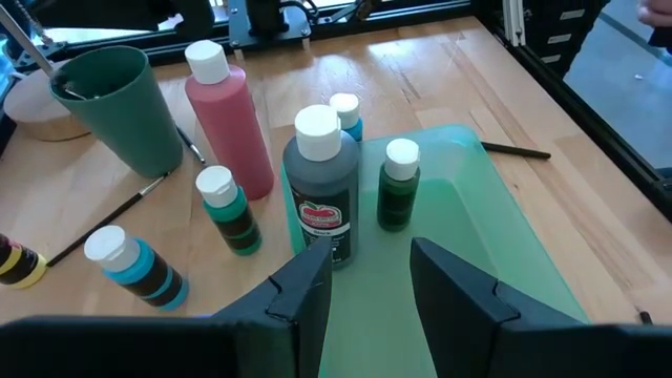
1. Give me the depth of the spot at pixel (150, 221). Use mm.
358 millimeters, roughly.
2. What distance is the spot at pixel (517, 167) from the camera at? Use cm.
Depth: 37.9 centimeters.
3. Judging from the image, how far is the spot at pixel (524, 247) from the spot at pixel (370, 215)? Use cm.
~14.8 centimeters
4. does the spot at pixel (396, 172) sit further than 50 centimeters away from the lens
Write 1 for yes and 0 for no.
0
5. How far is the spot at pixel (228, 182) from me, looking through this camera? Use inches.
About 10.2 inches from the camera.
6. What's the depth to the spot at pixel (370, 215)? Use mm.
I'd say 351 millimeters.
